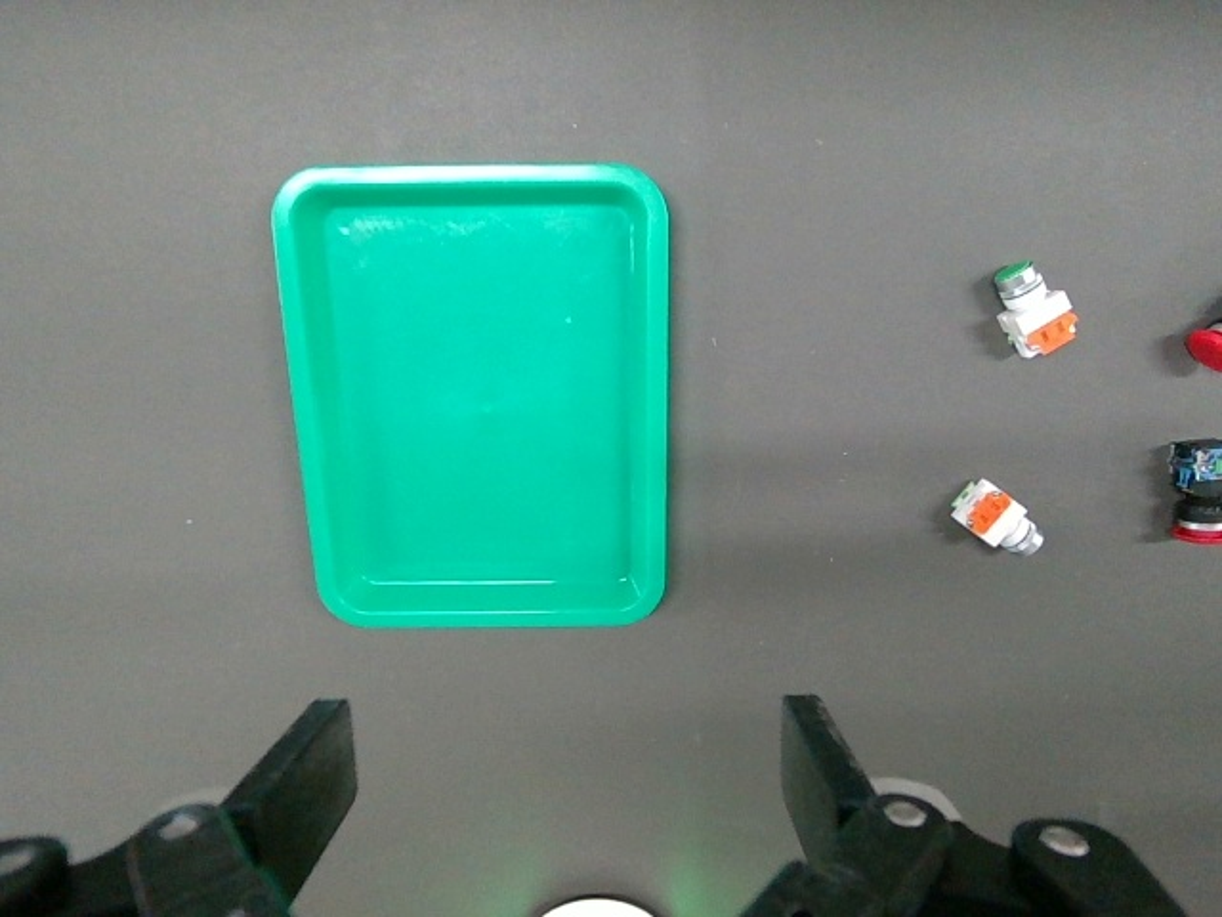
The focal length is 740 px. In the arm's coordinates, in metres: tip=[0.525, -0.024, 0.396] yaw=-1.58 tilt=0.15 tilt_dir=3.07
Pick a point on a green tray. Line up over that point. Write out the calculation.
Green tray: pixel (478, 306)
Going straight down, the gripper lands at: (607, 425)
Offset right in the picture: about -0.090 m
Offset up in the picture: about 0.089 m
Picture right, in the arm's axes = (cos(yaw), sin(yaw)) = (cos(-1.58), sin(-1.58)) = (-0.009, -1.000)
Picture up, in the arm's axes = (-sin(yaw), cos(yaw)) = (1.000, -0.009)
Move = offset right * picture right + offset up * picture up = -0.090 * (-0.009, -1.000) + 0.089 * (1.000, -0.009) = (0.090, 0.089) m
Goal = tip + move = (0.525, -0.024) + (0.090, 0.089) = (0.615, 0.065) m
Length of the move = sqrt(0.090^2 + 0.089^2) = 0.127 m
Lined up before the move (within 0.02 m)? 0.127 >= 0.02, so no
